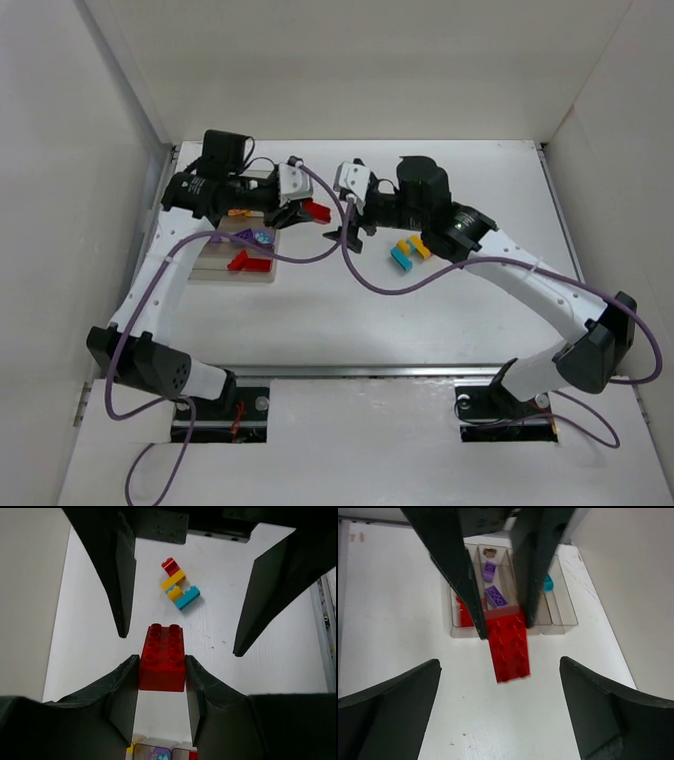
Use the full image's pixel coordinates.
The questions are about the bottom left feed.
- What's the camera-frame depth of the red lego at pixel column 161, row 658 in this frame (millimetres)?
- 145 millimetres
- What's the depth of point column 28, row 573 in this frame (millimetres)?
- 573 millimetres
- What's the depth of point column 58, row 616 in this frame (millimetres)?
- 642 millimetres
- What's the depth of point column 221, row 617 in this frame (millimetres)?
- 471 millimetres
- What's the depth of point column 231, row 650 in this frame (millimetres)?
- 447 millimetres
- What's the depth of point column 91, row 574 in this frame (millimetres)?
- 639 millimetres
